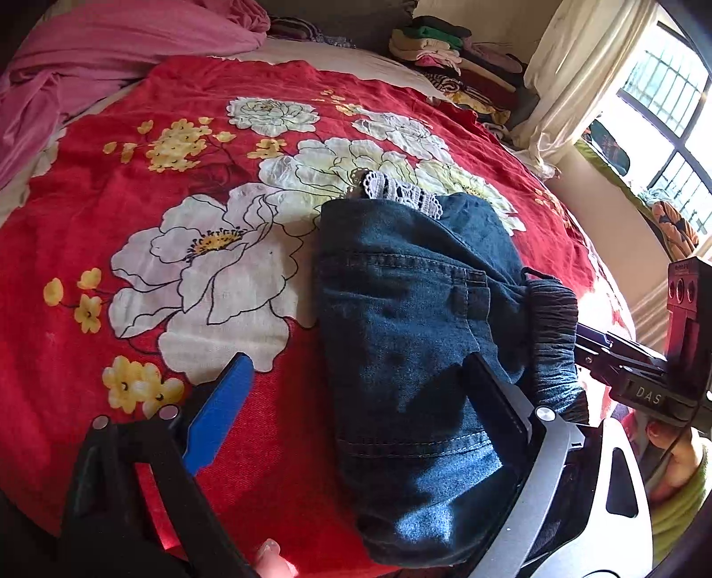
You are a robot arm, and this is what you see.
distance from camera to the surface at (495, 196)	33 cm
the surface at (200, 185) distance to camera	18 cm
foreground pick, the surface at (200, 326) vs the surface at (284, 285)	the surface at (200, 326)
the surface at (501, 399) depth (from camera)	7 cm
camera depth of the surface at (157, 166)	18 cm
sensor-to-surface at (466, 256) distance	15 cm
